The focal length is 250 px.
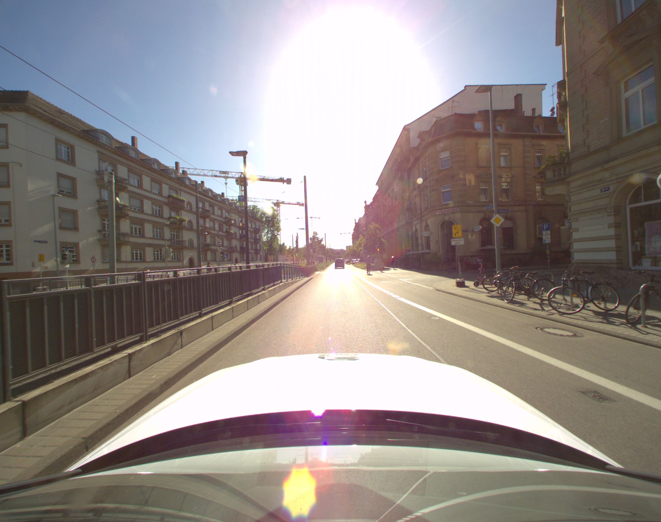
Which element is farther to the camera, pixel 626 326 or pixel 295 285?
pixel 295 285

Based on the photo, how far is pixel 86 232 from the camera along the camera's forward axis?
25.1m

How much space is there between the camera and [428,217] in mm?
27711

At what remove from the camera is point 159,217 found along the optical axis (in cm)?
3547

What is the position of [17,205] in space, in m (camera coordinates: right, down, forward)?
(-26.18, -4.42, 20.41)

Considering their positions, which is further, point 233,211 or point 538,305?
point 233,211

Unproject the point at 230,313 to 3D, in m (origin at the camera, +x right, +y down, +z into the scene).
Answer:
(-2.50, 1.28, 5.91)

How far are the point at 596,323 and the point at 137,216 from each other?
41.0 metres

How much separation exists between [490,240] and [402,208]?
1494cm

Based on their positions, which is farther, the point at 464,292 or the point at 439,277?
the point at 439,277

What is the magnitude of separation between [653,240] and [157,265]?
146 ft

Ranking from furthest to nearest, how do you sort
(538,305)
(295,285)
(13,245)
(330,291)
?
(13,245) > (295,285) > (330,291) > (538,305)

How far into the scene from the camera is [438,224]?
25.1 m

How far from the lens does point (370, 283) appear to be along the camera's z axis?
1528cm

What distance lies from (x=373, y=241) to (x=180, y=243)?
3113 centimetres

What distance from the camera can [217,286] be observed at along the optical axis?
5.59 meters

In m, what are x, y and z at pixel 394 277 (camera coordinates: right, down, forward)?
(4.55, 1.34, 18.84)

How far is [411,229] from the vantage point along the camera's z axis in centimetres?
3404

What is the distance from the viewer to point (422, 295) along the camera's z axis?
32.6 feet

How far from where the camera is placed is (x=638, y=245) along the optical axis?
9098 mm

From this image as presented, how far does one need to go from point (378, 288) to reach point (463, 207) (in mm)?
16585

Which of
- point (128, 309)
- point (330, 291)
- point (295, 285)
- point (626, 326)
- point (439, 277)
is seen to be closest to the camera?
point (128, 309)

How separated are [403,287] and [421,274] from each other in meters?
9.83
